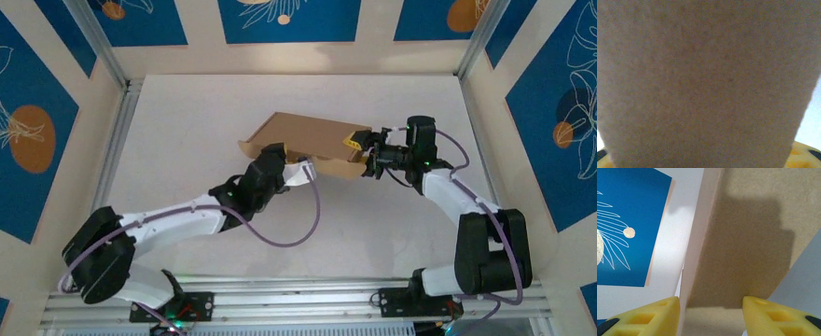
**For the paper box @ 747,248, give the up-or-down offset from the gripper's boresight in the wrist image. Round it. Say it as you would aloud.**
up by four centimetres

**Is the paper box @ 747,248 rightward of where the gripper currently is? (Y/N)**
Y

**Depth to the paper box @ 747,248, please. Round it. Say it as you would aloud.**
seven centimetres

